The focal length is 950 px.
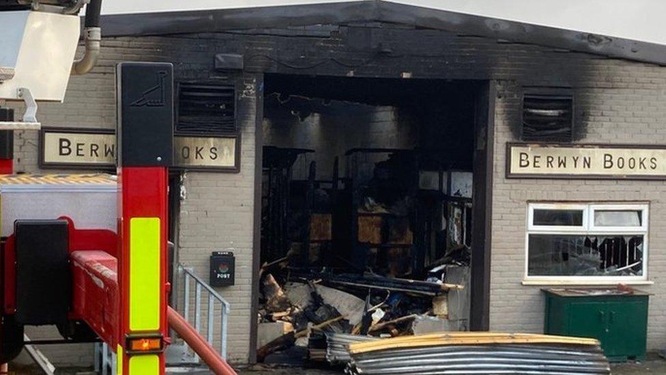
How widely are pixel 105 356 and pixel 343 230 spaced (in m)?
7.14

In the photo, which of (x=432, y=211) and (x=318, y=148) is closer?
(x=432, y=211)

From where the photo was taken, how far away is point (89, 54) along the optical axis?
3.92m

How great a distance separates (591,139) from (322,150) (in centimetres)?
689

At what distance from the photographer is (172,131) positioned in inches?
113

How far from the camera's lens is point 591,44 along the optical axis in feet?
40.2

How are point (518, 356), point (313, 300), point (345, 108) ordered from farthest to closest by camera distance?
point (345, 108)
point (313, 300)
point (518, 356)

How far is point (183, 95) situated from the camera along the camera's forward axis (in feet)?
38.1

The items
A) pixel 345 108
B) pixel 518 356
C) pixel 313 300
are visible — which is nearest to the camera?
pixel 518 356

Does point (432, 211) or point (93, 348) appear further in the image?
point (432, 211)

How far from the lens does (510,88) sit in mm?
12266

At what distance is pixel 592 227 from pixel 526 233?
95 centimetres

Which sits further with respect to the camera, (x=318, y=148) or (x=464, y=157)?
(x=318, y=148)

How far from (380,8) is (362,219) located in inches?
181

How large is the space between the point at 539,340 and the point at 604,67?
3.86m

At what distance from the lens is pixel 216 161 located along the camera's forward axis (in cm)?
1170

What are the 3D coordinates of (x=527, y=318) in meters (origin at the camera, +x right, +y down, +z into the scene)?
(2.56, 1.72, 12.44)

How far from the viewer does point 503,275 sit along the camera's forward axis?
40.7 ft

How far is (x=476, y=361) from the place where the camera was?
423 inches

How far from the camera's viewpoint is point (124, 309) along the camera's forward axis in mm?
3033

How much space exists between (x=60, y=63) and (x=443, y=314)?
1018 cm

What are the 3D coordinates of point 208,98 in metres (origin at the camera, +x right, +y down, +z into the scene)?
(-1.53, -1.09, 11.64)

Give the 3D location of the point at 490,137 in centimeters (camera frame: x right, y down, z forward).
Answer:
(203, -64, 1223)
